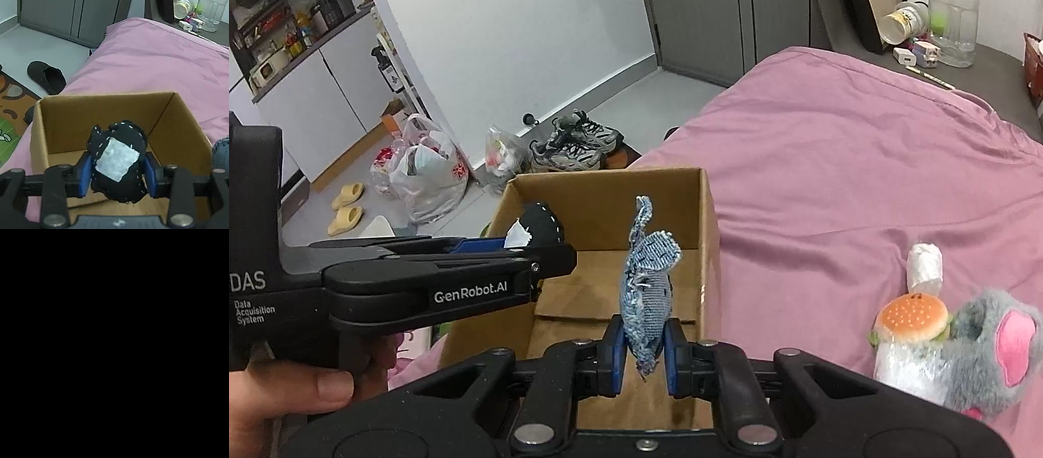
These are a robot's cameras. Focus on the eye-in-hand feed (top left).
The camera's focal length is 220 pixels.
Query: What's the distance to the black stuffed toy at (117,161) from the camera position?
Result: 138 millimeters
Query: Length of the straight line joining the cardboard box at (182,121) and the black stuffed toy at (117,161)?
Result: 128 millimeters
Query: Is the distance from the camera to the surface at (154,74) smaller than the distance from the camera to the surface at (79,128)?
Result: Nope
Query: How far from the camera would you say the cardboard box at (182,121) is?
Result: 238 millimeters
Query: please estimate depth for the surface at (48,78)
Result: 988 millimeters
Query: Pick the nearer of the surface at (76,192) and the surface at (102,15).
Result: The surface at (76,192)
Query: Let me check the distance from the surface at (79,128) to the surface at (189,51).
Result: 390 millimeters
